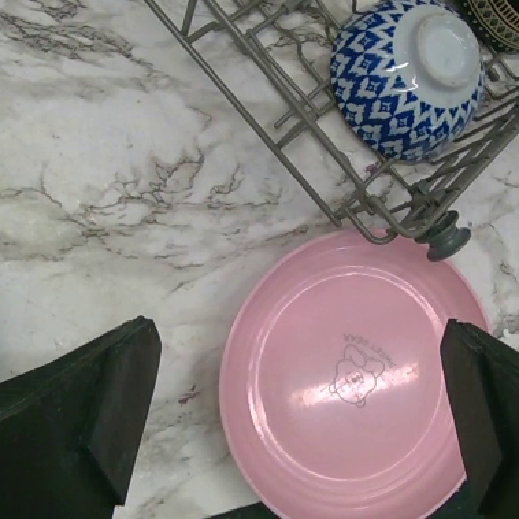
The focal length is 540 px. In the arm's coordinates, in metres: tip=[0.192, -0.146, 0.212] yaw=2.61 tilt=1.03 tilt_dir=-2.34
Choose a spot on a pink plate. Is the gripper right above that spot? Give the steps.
Pink plate: pixel (338, 421)
Where the gripper would land: (191, 331)
Error right in the picture ≈ 0.100 m
Error up in the picture ≈ -0.061 m
Picture right, in the arm's axes = (cos(yaw), sin(yaw)) = (cos(2.61), sin(2.61)) = (-0.862, 0.507)
Picture up, in the arm's axes = (-sin(yaw), cos(yaw)) = (-0.507, -0.862)
Move = error right · picture right + error up · picture up = 0.100 · (-0.862, 0.507) + (-0.061) · (-0.507, -0.862) = (-0.055, 0.103) m
Goal = tip + move = (0.192, -0.146) + (-0.055, 0.103) = (0.137, -0.043) m
Length of the move = √((-0.055)² + 0.103²) = 0.117 m
Lined up (within 0.02 m)? 0.117 ≥ 0.02, so no
